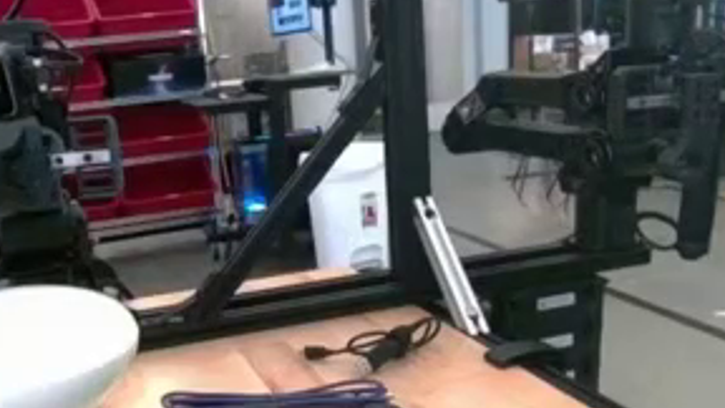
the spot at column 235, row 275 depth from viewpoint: 30.6 in
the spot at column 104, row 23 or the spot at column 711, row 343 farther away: the spot at column 104, row 23
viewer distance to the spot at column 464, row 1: 188.4 in
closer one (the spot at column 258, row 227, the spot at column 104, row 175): the spot at column 104, row 175
